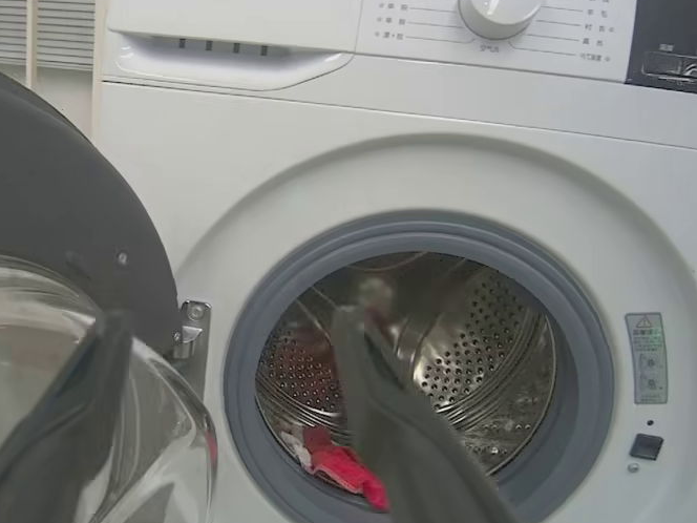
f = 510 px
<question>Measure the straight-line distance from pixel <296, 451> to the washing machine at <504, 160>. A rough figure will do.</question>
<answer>Just about 38 centimeters.</answer>
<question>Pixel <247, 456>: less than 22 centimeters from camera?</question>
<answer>nope</answer>
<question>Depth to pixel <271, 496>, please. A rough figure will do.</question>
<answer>Somewhere near 50 centimeters.</answer>
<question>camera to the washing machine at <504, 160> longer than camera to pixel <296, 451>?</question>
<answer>nope</answer>
